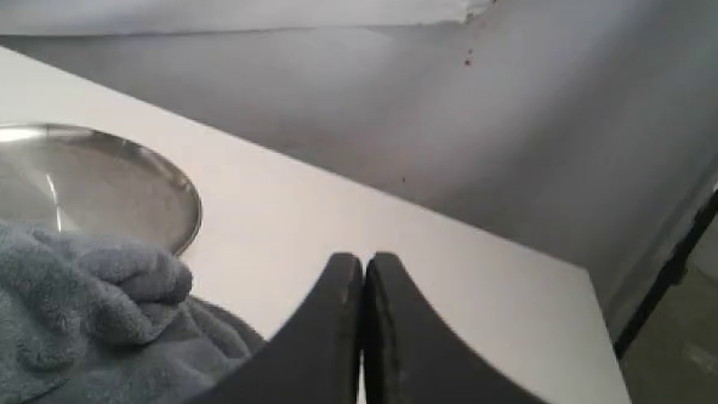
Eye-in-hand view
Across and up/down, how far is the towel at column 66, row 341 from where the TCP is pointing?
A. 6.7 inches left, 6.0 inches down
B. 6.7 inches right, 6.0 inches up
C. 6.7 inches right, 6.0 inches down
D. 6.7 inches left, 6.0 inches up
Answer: A.
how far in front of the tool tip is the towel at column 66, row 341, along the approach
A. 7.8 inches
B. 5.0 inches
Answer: A.
